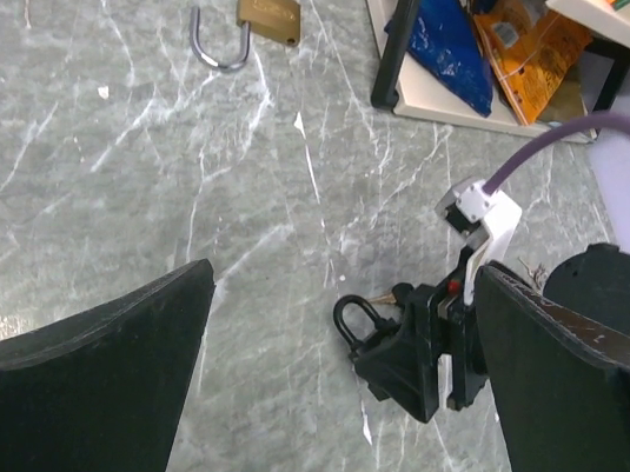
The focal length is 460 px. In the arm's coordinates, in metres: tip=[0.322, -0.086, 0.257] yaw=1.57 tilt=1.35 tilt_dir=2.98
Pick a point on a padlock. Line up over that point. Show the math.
Padlock: pixel (266, 7)
Where the gripper would land: (161, 354)
Offset right in the picture ≈ 0.034 m
Offset up in the picture ≈ 0.345 m
Picture right, in the arm's axes = (cos(yaw), sin(yaw)) = (cos(1.57), sin(1.57)) = (0.001, 1.000)
Picture up, in the arm's axes = (-sin(yaw), cos(yaw)) = (-1.000, 0.001)
Move = offset right · picture right + offset up · picture up = 0.034 · (0.001, 1.000) + 0.345 · (-1.000, 0.001) = (-0.345, 0.034) m
Target = tip + move = (0.322, -0.086) + (-0.345, 0.034) = (-0.023, -0.052) m
Length of the move = √((-0.345)² + 0.034²) = 0.347 m
Lined up already (within 0.02 m)? 0.347 ≥ 0.02, so no
